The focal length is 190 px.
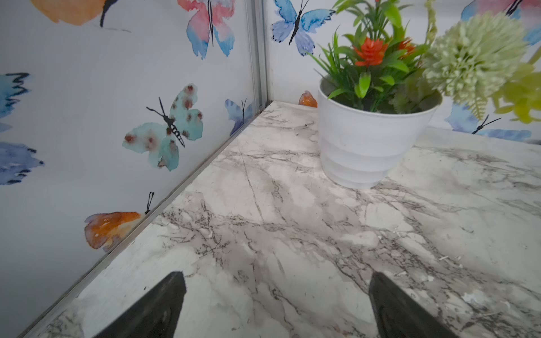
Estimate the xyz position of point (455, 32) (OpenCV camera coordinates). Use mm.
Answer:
(153, -110, 159)

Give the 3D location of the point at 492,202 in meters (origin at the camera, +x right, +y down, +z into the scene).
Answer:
(0.283, 0.036, 0.243)

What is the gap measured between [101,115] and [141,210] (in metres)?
0.14

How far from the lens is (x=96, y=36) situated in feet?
0.67

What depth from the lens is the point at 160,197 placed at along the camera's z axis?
32.7cm

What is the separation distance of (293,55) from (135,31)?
312mm

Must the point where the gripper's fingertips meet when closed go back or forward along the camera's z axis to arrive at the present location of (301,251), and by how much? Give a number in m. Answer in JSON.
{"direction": "forward", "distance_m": 0.114}

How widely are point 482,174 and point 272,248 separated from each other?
32.5cm

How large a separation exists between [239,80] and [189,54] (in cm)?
14.6

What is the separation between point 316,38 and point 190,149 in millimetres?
339

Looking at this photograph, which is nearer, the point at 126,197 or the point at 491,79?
the point at 491,79

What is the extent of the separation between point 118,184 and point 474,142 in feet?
1.89

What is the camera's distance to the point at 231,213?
0.25 m

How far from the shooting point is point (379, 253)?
0.670 ft

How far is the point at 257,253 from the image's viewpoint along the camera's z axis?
0.21 meters

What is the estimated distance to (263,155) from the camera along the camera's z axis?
0.33 metres

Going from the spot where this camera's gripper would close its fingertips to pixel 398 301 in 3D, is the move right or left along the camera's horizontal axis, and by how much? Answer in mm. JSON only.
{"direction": "right", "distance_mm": 47}

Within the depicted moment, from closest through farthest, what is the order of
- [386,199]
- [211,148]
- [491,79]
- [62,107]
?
[491,79], [62,107], [386,199], [211,148]

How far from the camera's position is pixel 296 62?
445mm

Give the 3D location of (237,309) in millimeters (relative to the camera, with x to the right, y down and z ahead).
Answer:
(-33, 118, 174)

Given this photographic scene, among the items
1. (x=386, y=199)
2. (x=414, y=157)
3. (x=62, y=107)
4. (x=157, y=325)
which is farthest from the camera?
(x=414, y=157)

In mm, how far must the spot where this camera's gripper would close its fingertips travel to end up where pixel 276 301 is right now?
103

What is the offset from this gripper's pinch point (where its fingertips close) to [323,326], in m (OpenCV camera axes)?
(0.043, 0.074, 0.068)

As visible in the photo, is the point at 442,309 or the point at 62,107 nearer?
the point at 442,309

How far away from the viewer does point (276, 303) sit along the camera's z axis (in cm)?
17.6

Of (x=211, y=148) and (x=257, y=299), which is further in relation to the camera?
(x=211, y=148)

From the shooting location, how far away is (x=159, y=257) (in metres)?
0.21
